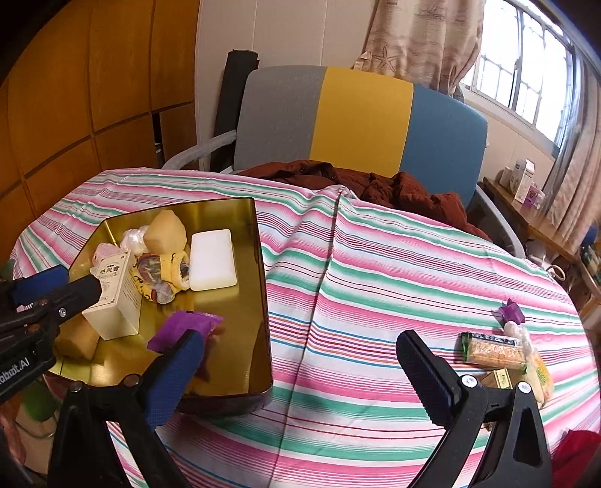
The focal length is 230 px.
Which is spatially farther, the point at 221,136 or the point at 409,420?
the point at 221,136

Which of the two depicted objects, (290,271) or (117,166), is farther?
(117,166)

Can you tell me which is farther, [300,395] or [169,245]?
[169,245]

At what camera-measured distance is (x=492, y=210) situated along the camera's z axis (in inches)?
24.93

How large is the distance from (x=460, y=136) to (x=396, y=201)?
0.509 metres

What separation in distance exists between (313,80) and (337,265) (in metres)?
0.906

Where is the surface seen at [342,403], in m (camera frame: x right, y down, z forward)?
(0.040, 0.129, 0.182)

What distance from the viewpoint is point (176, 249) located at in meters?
0.277

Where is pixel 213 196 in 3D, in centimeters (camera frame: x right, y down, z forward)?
(-17.5, -13.5, 43.5)

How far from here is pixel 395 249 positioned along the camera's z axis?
0.361 meters

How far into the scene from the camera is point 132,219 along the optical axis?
30.3 centimetres

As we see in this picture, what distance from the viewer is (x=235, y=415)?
0.164 meters

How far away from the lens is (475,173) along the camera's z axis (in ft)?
2.421

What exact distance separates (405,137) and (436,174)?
8.00 inches

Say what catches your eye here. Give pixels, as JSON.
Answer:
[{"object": "small purple wrapper", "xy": [508, 311]}, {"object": "cracker packet", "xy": [492, 349]}]

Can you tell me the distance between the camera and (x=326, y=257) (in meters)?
0.326

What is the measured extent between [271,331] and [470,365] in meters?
0.255

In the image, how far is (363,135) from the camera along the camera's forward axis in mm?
812
